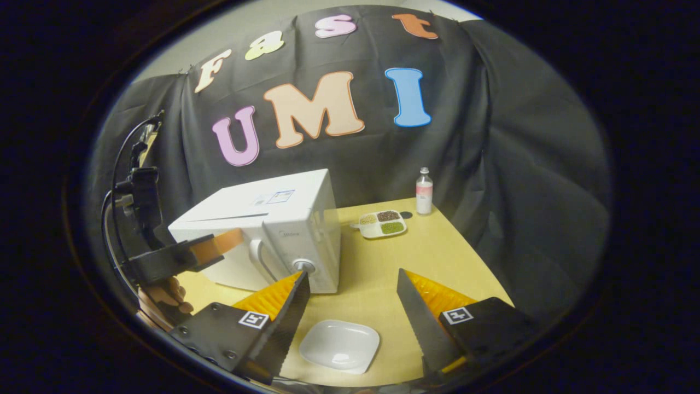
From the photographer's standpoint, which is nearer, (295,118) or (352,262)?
(352,262)

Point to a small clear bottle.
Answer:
(424, 191)

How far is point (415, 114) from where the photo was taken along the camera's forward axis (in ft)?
1.857

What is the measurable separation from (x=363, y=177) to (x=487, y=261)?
2.826ft

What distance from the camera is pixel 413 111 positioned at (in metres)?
0.561

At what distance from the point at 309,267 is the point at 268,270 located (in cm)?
7.7

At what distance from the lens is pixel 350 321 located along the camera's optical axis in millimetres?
275

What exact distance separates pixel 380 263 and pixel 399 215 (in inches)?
9.46

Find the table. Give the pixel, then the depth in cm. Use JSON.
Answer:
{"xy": [437, 257], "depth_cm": 39.5}

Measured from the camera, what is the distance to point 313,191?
13.23 inches

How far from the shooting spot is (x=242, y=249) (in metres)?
0.274

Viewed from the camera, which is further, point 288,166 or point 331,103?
point 288,166

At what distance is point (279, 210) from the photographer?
274 mm

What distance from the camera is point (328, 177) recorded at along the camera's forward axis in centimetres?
47.8

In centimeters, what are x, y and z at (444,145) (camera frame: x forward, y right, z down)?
(61.0, 38.5, -26.1)

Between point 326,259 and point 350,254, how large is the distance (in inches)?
7.37

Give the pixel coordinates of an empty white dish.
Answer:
(339, 345)

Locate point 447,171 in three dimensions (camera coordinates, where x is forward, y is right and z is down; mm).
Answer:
(669, 424, -150)

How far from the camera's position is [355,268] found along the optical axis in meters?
0.425

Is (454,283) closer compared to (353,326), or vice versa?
(353,326)

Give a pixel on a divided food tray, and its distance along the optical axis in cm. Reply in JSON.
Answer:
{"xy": [383, 223], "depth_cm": 57.9}
